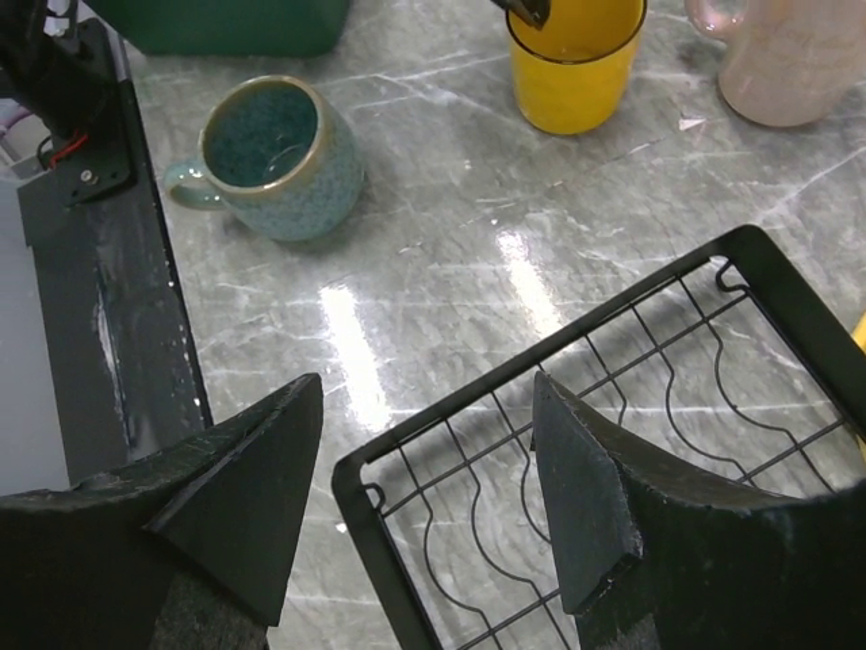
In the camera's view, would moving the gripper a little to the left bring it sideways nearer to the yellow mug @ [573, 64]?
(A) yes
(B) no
B
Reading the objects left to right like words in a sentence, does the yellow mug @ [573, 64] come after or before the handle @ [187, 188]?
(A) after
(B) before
A
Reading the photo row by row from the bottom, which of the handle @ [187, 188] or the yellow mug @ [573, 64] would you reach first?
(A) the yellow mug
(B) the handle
B
